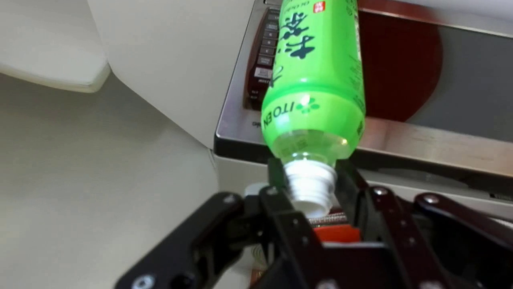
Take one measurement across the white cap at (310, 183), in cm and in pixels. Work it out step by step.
True size ≈ 3.1 cm
Endpoints: (310, 160), (310, 217)
Apparent size = 217 - 160 = 57 px
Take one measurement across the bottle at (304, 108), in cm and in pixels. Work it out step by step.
True size ≈ 6.3 cm
Endpoints: (262, 108), (365, 108)
Apparent size = 365 - 262 = 103 px
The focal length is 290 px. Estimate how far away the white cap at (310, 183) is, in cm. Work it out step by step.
Distance = focal length × true size / apparent size = 290 × 3.1 / 57 = 15.8 cm
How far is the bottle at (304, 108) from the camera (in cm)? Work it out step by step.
Distance = focal length × true size / apparent size = 290 × 6.3 / 103 = 17.7 cm
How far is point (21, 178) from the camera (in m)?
0.74
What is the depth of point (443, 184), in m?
0.28
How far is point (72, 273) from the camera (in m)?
0.67
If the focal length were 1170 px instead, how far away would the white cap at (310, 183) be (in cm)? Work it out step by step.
Distance = focal length × true size / apparent size = 1170 × 3.1 / 57 = 63.6 cm
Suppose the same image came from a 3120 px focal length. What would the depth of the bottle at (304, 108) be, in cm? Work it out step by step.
Distance = focal length × true size / apparent size = 3120 × 6.3 / 103 = 190.8 cm
